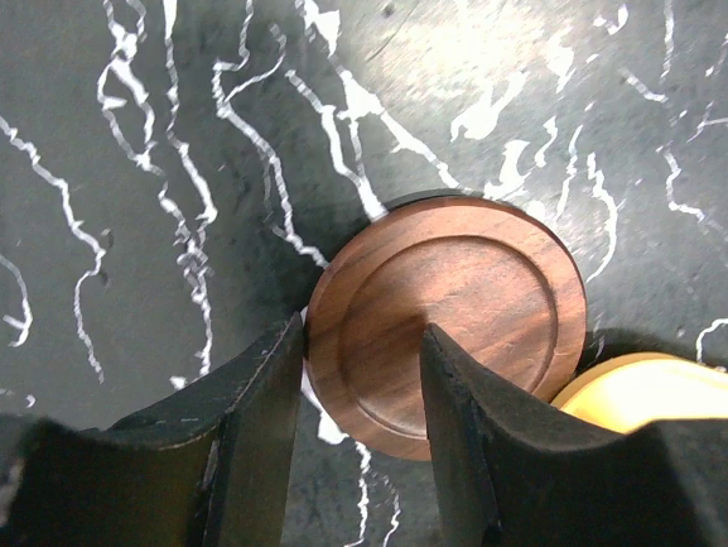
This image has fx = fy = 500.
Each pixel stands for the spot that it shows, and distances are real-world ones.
| the spot at pixel (72, 413) → the spot at pixel (487, 350) length | 13.2 cm |
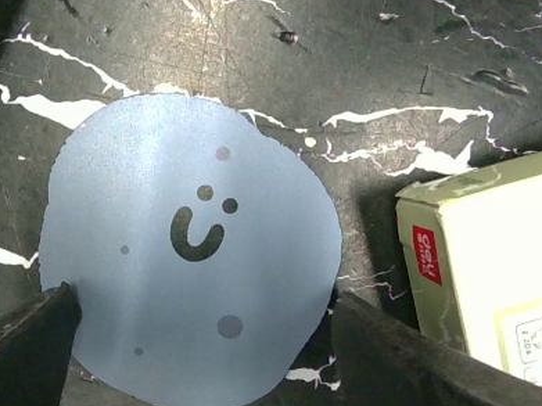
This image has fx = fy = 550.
| the spot at pixel (6, 165) → the spot at pixel (121, 122) length | 3.4 cm |
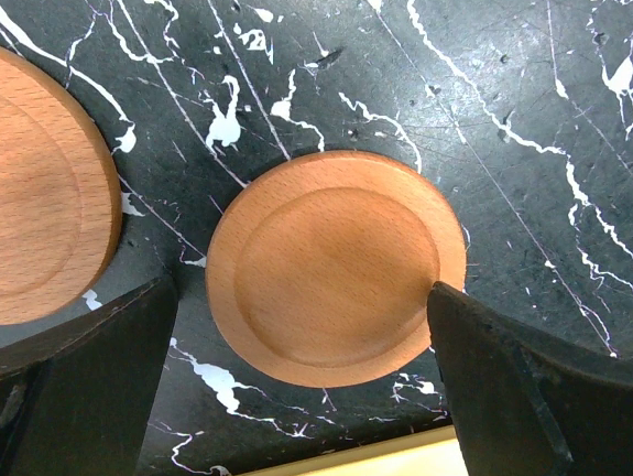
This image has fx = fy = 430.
| the spot at pixel (258, 207) → the spot at pixel (199, 382) length | 8.0 cm |
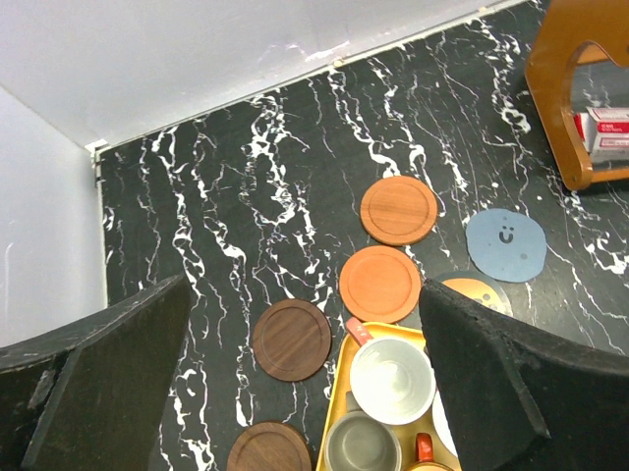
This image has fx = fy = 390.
| the spot at pixel (590, 363) → the spot at pixel (552, 79) length | 45.9 cm |
